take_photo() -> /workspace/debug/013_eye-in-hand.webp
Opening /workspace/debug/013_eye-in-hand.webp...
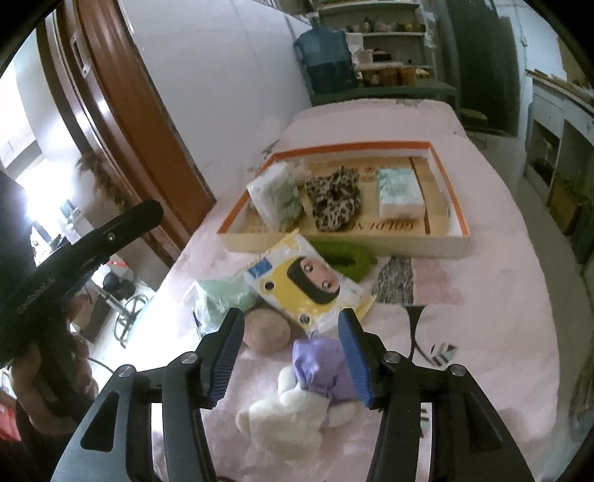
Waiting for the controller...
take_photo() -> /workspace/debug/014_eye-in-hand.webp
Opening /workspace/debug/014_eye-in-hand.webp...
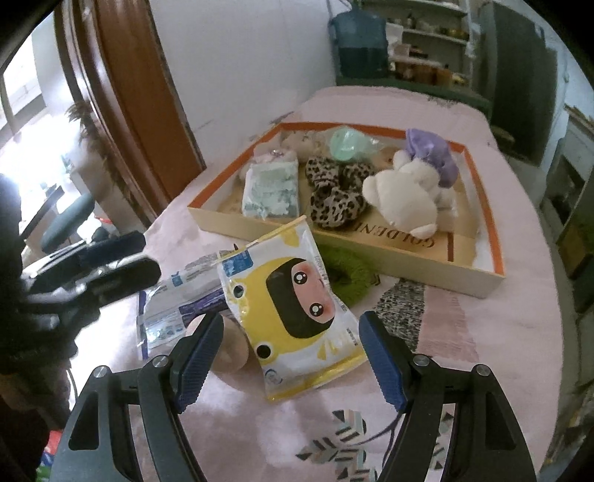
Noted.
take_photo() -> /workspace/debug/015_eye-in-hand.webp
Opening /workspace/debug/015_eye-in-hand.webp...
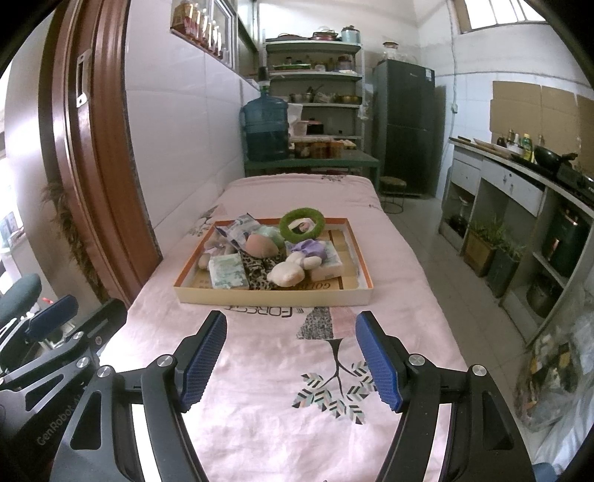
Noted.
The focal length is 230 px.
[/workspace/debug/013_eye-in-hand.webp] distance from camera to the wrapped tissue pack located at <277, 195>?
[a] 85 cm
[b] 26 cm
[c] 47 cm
[b]
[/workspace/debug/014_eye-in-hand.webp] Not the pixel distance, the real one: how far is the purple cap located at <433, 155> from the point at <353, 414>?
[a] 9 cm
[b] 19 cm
[b]
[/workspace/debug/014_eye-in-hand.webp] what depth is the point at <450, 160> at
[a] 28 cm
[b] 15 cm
[b]
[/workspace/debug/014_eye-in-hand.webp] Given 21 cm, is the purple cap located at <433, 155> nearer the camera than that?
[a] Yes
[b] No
[a]
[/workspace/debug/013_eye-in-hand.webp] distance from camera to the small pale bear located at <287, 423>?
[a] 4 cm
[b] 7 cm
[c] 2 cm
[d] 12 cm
[d]
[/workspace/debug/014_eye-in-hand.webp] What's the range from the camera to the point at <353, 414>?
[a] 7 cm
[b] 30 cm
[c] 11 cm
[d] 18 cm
[c]
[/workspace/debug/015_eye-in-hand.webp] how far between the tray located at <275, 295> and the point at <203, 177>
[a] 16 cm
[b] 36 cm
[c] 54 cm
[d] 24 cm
[c]
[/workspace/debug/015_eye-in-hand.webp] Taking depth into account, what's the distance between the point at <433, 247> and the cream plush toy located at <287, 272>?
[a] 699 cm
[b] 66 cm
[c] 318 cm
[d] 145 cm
[d]
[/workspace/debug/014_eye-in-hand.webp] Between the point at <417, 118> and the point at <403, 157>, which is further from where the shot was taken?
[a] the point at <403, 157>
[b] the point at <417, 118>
[b]
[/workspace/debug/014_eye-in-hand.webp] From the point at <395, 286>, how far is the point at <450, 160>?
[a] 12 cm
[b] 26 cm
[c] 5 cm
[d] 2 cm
[a]
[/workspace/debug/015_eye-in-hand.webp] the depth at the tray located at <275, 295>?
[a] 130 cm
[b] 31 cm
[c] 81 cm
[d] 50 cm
[b]
